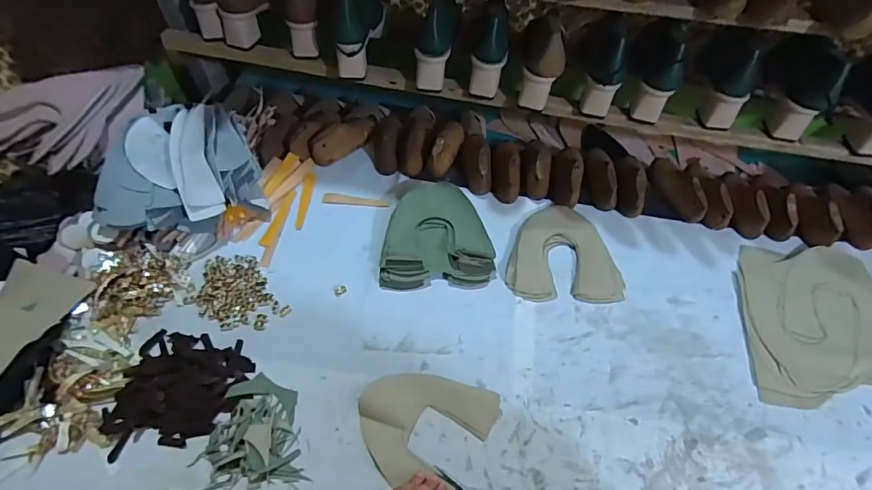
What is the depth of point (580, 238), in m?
0.719
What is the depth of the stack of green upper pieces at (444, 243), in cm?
73.6
